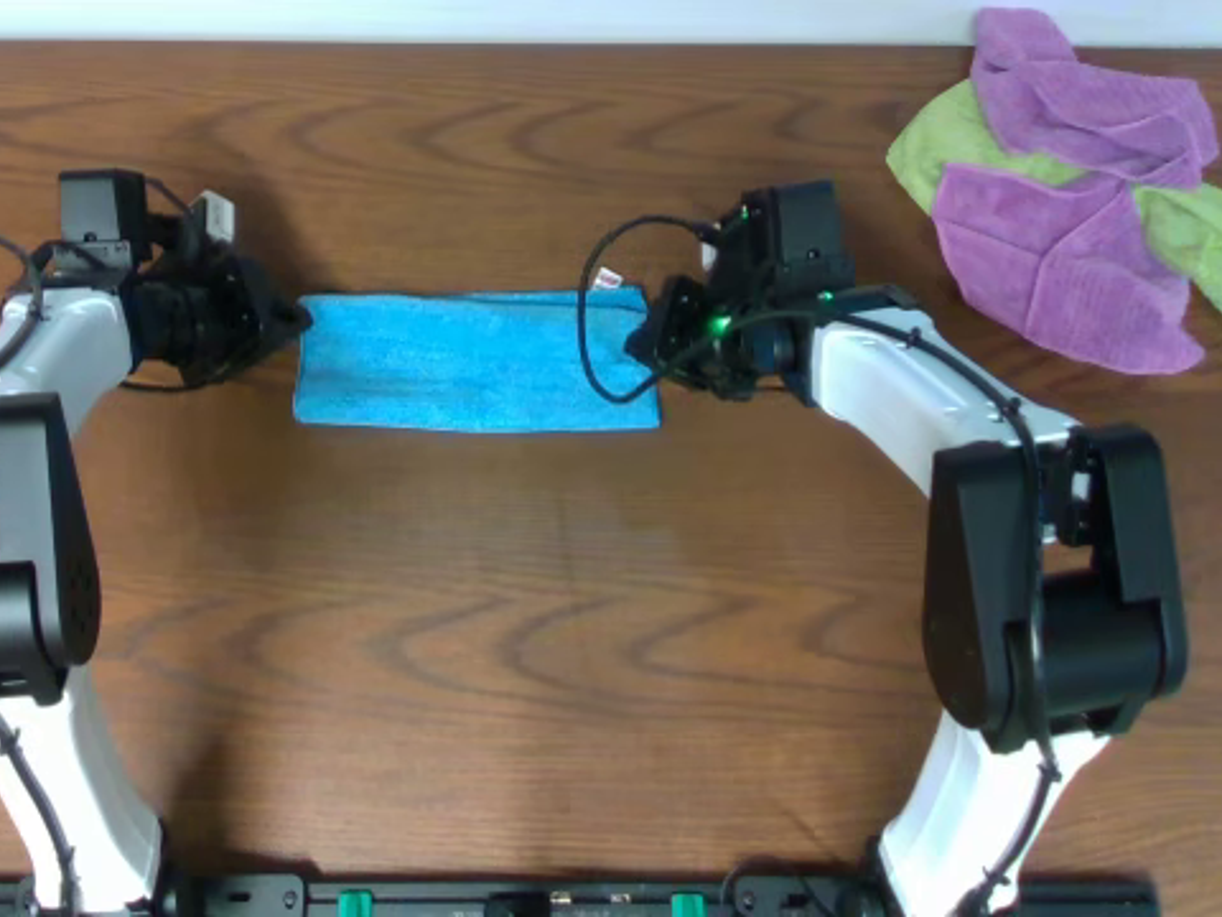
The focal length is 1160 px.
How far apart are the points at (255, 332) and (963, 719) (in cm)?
53.9
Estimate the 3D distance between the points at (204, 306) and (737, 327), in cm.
37.6
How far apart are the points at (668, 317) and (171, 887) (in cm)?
49.8
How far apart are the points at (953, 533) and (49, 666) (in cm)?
40.4
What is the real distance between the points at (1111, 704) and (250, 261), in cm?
61.6
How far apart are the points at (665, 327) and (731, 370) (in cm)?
5.6
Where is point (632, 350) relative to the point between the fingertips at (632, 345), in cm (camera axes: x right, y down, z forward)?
-0.2, 0.5, -1.4
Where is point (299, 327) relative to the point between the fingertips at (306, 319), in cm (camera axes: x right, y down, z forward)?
-0.3, 0.9, -2.0
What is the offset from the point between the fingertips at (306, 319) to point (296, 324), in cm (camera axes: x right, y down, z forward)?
-0.5, 0.7, -2.2
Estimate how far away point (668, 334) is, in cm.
83.4
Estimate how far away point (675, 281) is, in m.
0.84
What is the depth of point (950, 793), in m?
0.59
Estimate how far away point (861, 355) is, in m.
0.63
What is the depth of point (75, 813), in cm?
60.3
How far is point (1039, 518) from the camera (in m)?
0.53
